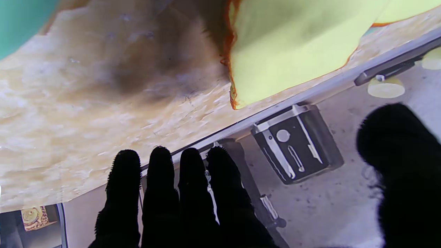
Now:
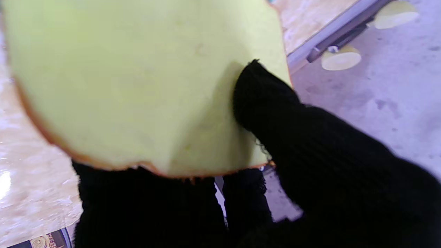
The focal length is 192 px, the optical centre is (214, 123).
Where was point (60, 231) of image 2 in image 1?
[55, 205]
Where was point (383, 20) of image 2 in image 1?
[429, 61]
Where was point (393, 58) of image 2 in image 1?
[434, 97]
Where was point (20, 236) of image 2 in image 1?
[20, 204]
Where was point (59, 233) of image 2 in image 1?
[54, 208]
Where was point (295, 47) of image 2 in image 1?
[349, 68]
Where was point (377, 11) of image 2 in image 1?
[425, 52]
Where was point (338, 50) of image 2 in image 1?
[385, 80]
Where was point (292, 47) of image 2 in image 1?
[347, 68]
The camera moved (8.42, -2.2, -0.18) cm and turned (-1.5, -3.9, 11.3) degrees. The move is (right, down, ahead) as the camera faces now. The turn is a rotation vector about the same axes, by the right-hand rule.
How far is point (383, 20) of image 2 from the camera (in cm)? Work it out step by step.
Match in image 1: (429, 61)
Lens distortion: too large to triangulate
Depth ≈ 25.1 cm
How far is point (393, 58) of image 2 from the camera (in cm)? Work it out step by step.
Match in image 1: (434, 97)
Lens distortion: too large to triangulate
Depth ≈ 24.7 cm
